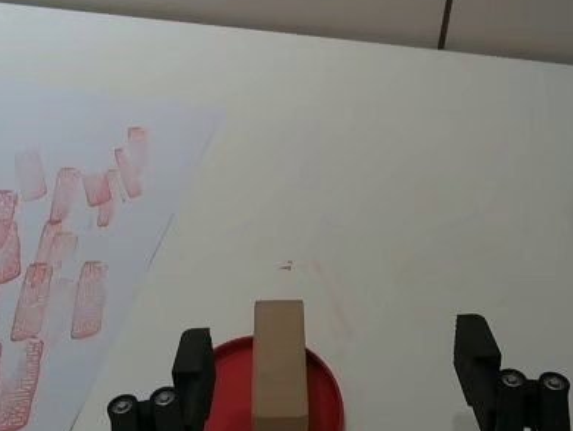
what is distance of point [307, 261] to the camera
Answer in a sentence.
The distance between the lens and point [307, 261] is 29.1 centimeters.
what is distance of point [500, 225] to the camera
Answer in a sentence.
The distance between the lens and point [500, 225] is 30.5 centimeters.
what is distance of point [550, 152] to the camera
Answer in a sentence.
The distance between the lens and point [550, 152] is 34.0 centimeters.
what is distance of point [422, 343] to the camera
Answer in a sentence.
The distance between the lens and point [422, 343] is 26.0 centimeters.
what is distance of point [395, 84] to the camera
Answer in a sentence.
The distance between the lens and point [395, 84] is 38.1 centimeters.
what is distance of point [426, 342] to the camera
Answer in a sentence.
The distance between the lens and point [426, 342] is 26.0 centimeters.
